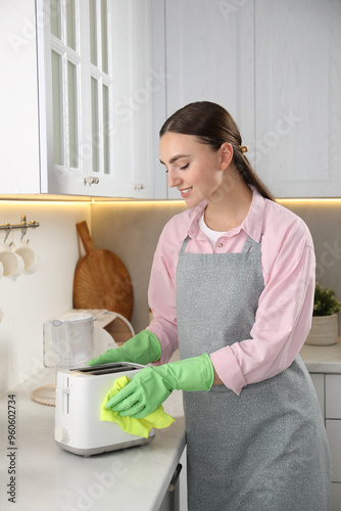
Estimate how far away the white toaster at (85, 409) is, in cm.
126.6
